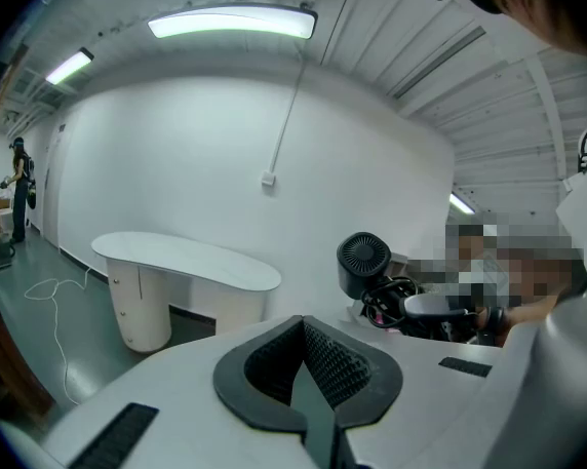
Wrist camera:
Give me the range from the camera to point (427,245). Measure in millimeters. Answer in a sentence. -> The depth of point (427,245) is 1326 millimeters.
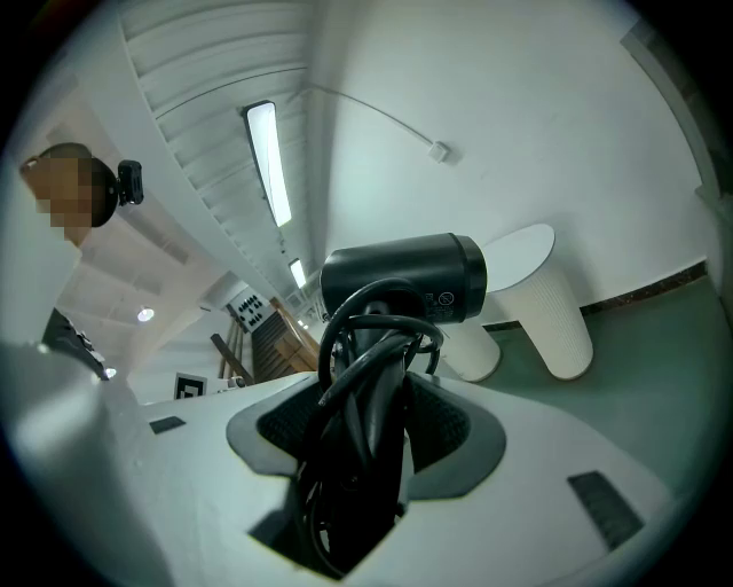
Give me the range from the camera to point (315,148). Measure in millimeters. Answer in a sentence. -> The depth of point (315,148) is 1401 millimeters.
